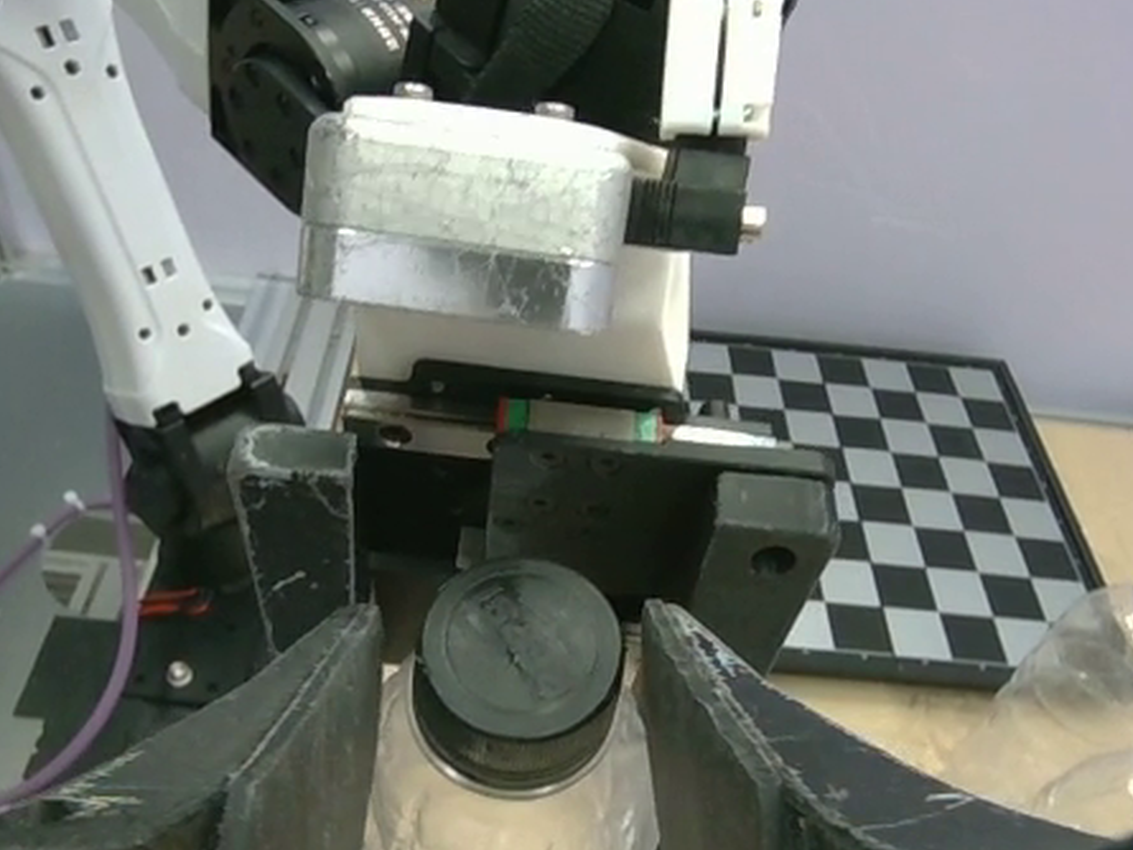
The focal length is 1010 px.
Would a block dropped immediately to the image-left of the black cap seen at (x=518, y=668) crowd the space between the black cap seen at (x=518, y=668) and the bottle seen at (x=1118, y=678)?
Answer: No.
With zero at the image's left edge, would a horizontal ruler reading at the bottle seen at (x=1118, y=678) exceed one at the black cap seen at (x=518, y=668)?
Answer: Yes.
